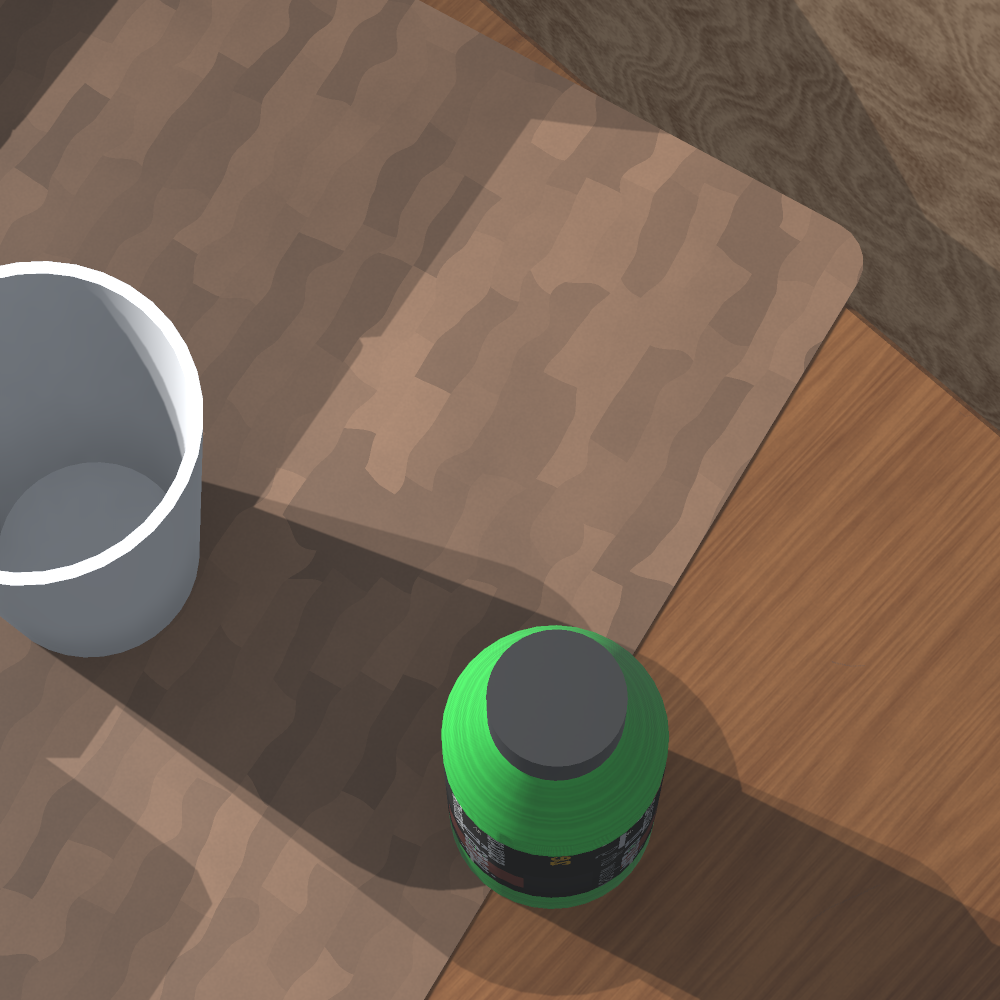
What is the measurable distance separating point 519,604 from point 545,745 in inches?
4.84

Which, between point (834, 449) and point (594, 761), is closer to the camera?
point (594, 761)

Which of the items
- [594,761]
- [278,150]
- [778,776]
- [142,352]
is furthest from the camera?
[278,150]

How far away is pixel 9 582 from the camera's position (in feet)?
2.032

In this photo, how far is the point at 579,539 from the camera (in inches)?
28.57

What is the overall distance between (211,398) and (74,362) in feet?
0.211

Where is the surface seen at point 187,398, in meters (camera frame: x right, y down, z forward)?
(-0.070, -0.023, 0.637)

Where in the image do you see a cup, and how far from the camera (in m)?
[94,461], 0.728 m

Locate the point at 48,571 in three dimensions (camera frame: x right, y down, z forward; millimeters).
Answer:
(-98, 16, 620)

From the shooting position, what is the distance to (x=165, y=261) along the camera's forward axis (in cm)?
75.1

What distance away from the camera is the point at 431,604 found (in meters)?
0.720

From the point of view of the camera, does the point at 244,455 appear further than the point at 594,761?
Yes

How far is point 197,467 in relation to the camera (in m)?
0.636

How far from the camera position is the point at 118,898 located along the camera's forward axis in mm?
697

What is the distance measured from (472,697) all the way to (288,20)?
0.234m

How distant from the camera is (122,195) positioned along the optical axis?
75.7cm

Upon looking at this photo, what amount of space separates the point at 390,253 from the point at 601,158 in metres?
0.062

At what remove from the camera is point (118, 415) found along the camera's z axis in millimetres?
702
